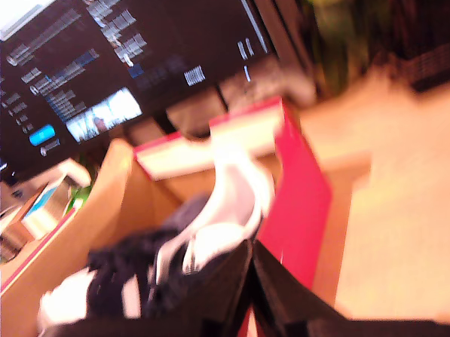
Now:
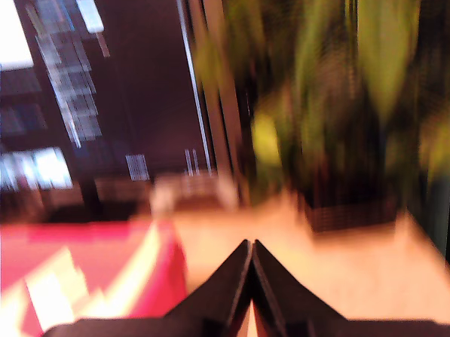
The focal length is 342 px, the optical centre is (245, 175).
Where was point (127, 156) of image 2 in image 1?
[186, 73]
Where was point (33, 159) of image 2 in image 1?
[108, 105]
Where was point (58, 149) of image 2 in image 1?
[126, 89]
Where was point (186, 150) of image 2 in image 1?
[239, 43]
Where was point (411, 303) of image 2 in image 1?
out of view
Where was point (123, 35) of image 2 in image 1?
out of view
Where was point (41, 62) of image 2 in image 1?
[80, 3]
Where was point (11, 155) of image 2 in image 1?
[90, 109]
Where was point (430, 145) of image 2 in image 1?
out of view
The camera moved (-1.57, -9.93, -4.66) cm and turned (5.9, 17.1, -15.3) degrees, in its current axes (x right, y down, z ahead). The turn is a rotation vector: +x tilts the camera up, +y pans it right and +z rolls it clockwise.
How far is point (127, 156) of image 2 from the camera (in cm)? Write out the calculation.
Same point in image 1: (186, 73)
Lens distortion: small
Corrected for the turn = (186, 73) rotated by (-5.9, -17.1, 15.3) degrees = (104, 76)
Disparity in y = 76 − 156 = -80 px
Pixels from centre = 76 − 175 = -99 px
Depth = (focal length × move down − pixels from centre × move ahead) ÷ disparity = (342 × (-9.93) − (-99) × (-4.66)) ÷ (-80) = (-3396.06 − 461.34) ÷ (-80) = -3857.4 ÷ (-80) = 48.2 cm
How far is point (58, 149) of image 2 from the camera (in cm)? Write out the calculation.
Same point in image 1: (126, 89)
Lens distortion: small
Corrected for the turn = (126, 89) rotated by (-5.9, -17.1, 15.3) degrees = (29, 69)
Disparity in y = 69 − 149 = -80 px
Pixels from centre = 69 − 175 = -106 px
Depth = (focal length × move down − pixels from centre × move ahead) ÷ disparity = (342 × (-9.93) − (-106) × (-4.66)) ÷ (-80) = (-3396.06 − 493.96) ÷ (-80) = -3890.02 ÷ (-80) = 48.6 cm
